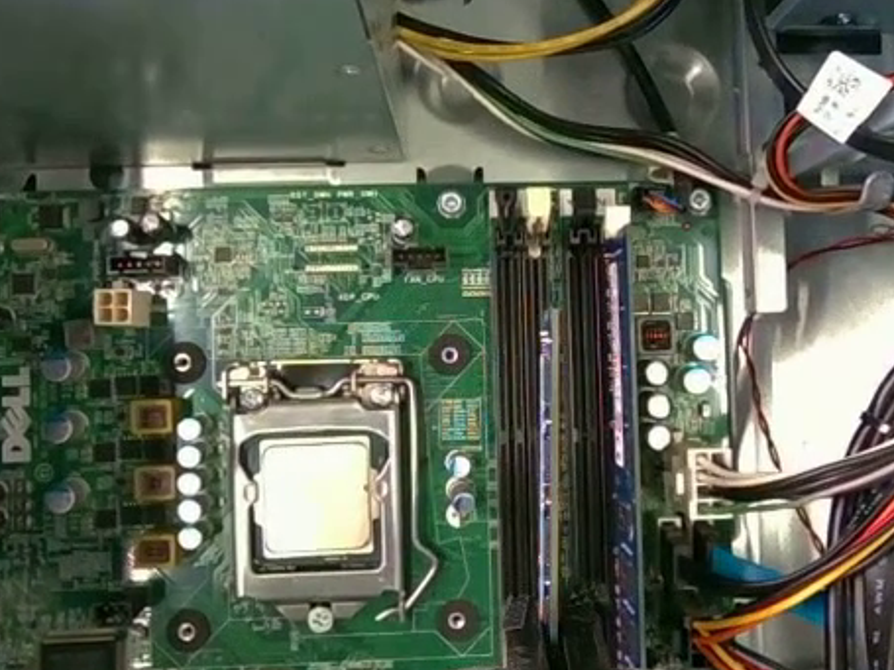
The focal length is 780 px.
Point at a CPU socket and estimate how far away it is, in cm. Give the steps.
Location: (323, 427)
Opposite edges: (319, 363), (325, 604)
Apparent size = sqrt((325 - 319)**2 + (604 - 363)**2) = 241 px
True size ~ 6.7 cm
Distance from the camera = focal length * true size / apparent size = 780 * 6.7 / 241 = 21.7 cm
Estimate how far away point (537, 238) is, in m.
0.216
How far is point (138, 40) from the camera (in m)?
0.140
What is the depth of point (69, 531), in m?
0.215
